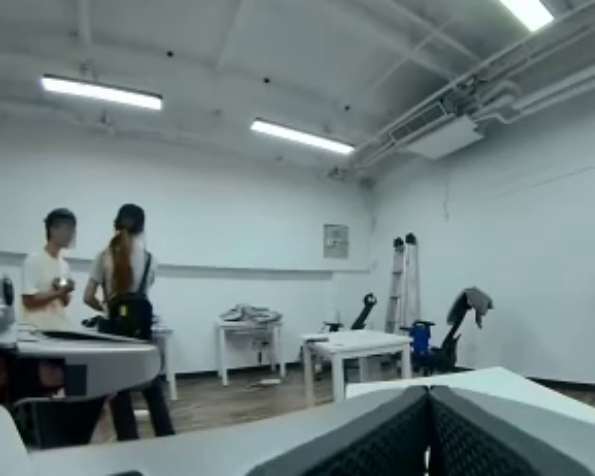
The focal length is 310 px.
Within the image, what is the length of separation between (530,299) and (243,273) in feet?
12.175

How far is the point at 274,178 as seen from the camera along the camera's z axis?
494.3cm

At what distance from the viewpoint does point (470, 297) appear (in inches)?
101.88

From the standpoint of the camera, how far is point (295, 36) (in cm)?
286.0

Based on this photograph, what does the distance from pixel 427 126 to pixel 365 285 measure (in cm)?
297.0

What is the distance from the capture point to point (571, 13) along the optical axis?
1.283m

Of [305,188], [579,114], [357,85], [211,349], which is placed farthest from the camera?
[305,188]

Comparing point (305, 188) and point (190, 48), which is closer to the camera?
point (190, 48)

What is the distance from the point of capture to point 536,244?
2477 mm

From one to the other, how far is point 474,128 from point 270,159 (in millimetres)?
3052

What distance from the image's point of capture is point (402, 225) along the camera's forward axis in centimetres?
467.0

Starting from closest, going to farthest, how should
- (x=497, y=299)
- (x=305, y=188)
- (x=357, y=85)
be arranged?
1. (x=497, y=299)
2. (x=357, y=85)
3. (x=305, y=188)

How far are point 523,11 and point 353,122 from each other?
2.912m

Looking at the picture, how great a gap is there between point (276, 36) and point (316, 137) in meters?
1.174

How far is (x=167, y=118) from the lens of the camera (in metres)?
4.205

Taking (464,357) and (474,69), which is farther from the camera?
(464,357)

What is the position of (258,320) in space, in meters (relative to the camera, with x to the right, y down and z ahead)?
(-0.528, 1.046, 4.146)

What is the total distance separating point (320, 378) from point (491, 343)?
84.62 inches

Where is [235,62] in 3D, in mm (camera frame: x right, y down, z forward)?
(-777, -1858, 3296)

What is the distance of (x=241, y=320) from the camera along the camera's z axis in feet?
13.807

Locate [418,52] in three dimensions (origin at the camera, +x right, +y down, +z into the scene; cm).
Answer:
(106.4, -187.0, 262.3)

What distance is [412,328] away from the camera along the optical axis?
283.1 cm
